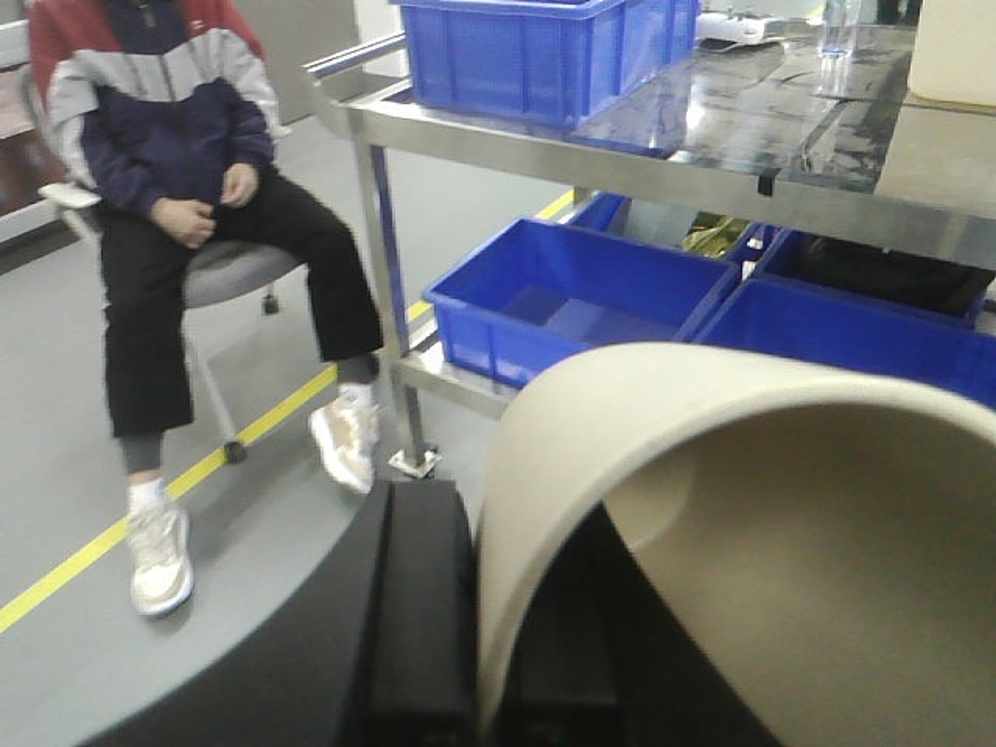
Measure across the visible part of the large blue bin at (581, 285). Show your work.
Real span ~ 47.7 cm
Edge pixels: (439, 325), (691, 255)
Apparent span = sqrt((691 - 439)**2 + (325 - 255)**2) = 262 px
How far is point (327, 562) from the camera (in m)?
0.094
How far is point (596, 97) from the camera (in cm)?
110.9
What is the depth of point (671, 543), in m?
0.159
